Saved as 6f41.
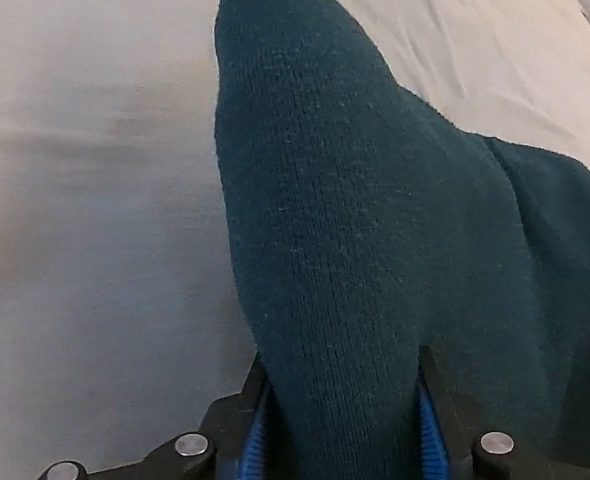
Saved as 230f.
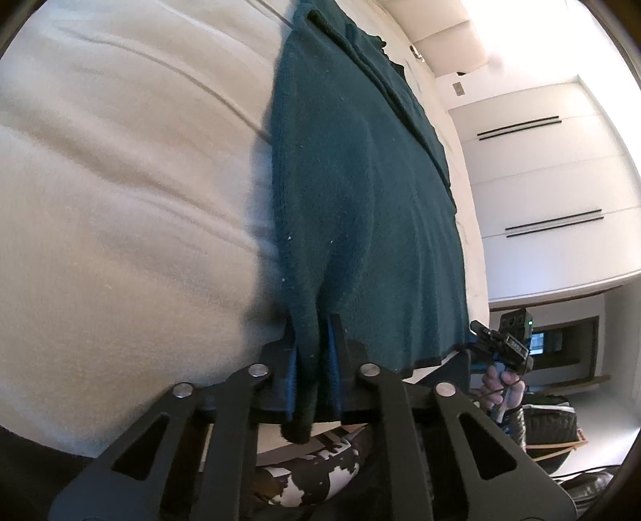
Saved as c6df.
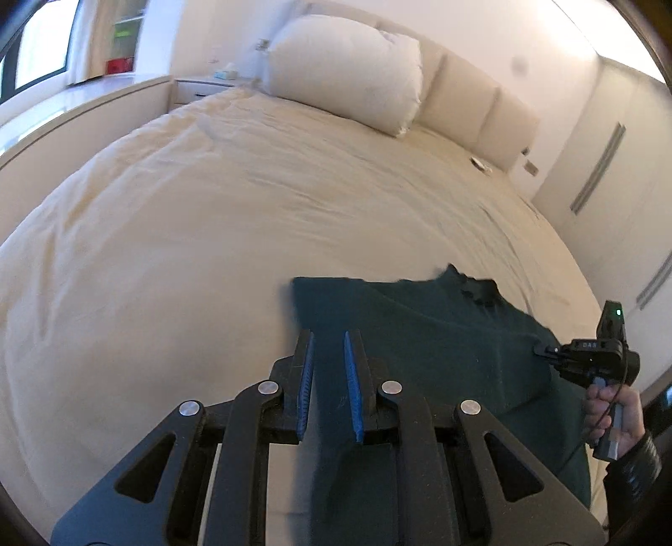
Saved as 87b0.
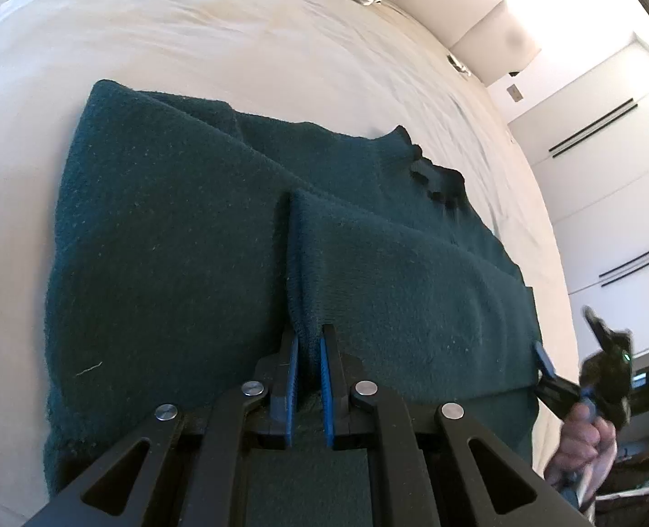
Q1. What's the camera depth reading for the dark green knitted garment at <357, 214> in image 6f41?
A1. The depth of the dark green knitted garment at <357, 214> in image 6f41 is 4.3 in.

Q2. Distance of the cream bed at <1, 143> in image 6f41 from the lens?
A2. The cream bed at <1, 143> in image 6f41 appears at a camera distance of 8.2 in.

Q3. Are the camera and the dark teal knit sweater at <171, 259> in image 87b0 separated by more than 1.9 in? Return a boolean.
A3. true

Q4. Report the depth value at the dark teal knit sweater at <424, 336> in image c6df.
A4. The depth of the dark teal knit sweater at <424, 336> in image c6df is 11.7 in.

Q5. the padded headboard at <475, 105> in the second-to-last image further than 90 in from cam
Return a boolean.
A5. false

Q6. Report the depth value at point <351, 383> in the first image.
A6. Looking through the camera, point <351, 383> in the first image is about 3.9 in away.

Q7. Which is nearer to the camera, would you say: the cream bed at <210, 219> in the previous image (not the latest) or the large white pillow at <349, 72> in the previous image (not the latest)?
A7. Of the cream bed at <210, 219> in the previous image (not the latest) and the large white pillow at <349, 72> in the previous image (not the latest), the one in front from the camera's view is the cream bed.

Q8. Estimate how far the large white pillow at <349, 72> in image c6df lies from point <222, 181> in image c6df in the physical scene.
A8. The distance separating point <222, 181> in image c6df and the large white pillow at <349, 72> in image c6df is roughly 27.9 in.

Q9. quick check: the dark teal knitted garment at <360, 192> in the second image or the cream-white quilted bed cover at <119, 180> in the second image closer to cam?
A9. The nearer to the camera, of the dark teal knitted garment at <360, 192> in the second image and the cream-white quilted bed cover at <119, 180> in the second image, is the cream-white quilted bed cover.

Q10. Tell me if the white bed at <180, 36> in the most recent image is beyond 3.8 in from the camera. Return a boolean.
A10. true

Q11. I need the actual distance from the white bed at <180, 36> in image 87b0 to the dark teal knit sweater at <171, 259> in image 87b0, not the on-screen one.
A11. As the crow flies, the white bed at <180, 36> in image 87b0 to the dark teal knit sweater at <171, 259> in image 87b0 is 8.4 in.

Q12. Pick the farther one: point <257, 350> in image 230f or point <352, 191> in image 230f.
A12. Comparing point <257, 350> in image 230f with point <352, 191> in image 230f, the object at greater depth is point <352, 191> in image 230f.

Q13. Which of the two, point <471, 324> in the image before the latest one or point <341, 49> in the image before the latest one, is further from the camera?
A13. Of the two, point <471, 324> in the image before the latest one and point <341, 49> in the image before the latest one, the farther is point <341, 49> in the image before the latest one.

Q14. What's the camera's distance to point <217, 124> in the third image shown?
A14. The camera is separated from point <217, 124> in the third image shown by 22.1 in.

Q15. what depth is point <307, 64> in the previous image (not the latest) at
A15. The range from the camera to point <307, 64> in the previous image (not the latest) is 28.0 in.

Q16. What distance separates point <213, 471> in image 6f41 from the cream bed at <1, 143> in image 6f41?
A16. Measured in 3D, the distance from point <213, 471> in image 6f41 to the cream bed at <1, 143> in image 6f41 is 8.9 in.

